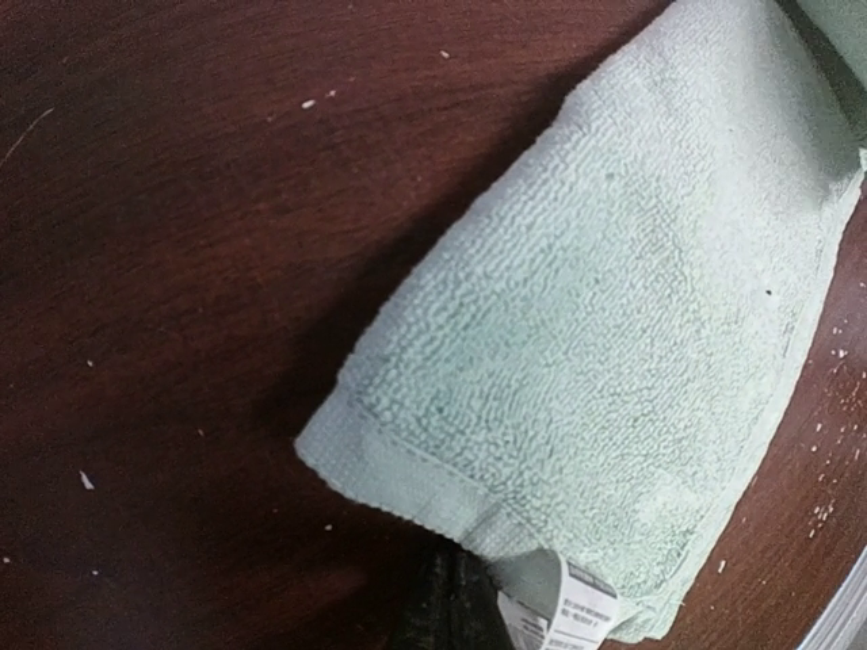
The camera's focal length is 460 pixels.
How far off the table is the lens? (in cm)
8.8
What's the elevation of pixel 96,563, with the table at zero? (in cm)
0.0
